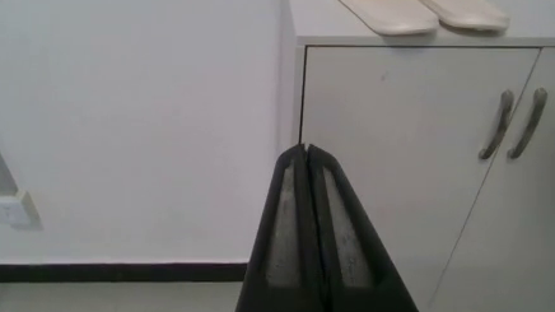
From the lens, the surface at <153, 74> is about 58 centimeters away.
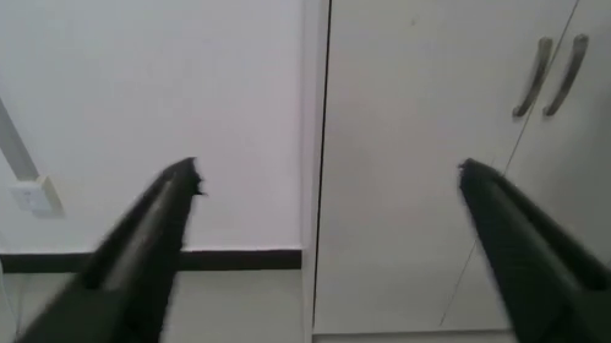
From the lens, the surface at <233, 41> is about 54 centimeters away.
